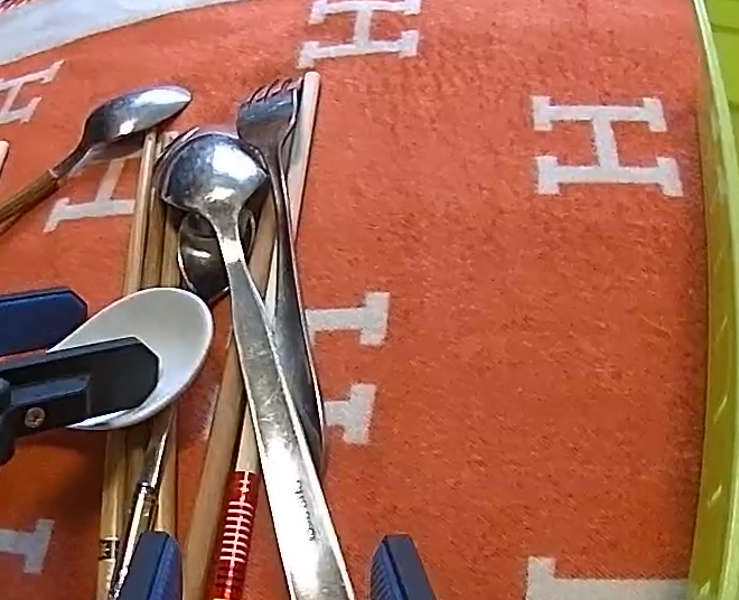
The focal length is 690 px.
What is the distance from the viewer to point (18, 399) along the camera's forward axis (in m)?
0.139

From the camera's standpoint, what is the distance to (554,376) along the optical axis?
171mm

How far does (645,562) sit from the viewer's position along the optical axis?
14.1 cm

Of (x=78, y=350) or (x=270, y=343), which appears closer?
(x=78, y=350)

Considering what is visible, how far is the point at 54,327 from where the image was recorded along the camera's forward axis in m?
0.192

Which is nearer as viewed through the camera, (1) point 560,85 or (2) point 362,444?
(2) point 362,444

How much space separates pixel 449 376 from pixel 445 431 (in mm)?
15

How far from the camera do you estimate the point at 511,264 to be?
19.1 cm

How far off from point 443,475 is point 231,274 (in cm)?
8.2

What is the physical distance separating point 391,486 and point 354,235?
7.8cm

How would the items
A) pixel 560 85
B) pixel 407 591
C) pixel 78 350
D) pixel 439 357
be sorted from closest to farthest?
pixel 407 591 → pixel 78 350 → pixel 439 357 → pixel 560 85

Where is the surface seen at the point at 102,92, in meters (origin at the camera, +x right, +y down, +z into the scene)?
(-0.114, -0.095, 0.279)

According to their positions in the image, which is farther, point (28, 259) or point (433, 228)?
point (28, 259)

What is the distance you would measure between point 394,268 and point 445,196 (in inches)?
1.15

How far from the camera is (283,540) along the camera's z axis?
0.155 m

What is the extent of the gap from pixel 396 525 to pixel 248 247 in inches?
3.65

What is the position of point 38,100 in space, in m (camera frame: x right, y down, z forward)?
(-0.151, -0.099, 0.290)

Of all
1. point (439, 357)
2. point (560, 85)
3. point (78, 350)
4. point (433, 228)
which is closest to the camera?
point (78, 350)

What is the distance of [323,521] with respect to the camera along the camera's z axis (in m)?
0.156

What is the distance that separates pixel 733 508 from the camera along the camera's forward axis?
0.330 feet

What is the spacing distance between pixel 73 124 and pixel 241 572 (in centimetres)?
20.7

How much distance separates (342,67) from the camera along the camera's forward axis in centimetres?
25.1

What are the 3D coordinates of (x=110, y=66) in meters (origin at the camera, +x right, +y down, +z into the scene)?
(-0.114, -0.110, 0.289)
